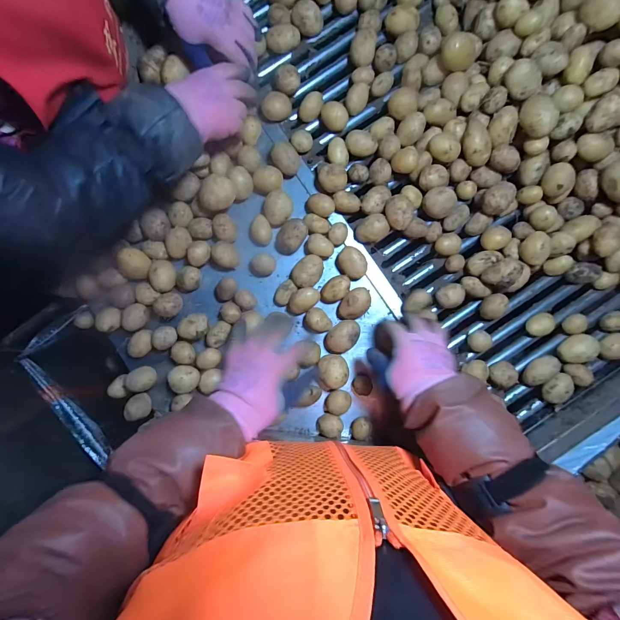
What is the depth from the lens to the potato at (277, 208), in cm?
53.0
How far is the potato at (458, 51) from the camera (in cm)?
50.4
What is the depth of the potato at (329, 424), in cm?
51.0
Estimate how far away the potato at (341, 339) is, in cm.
52.2
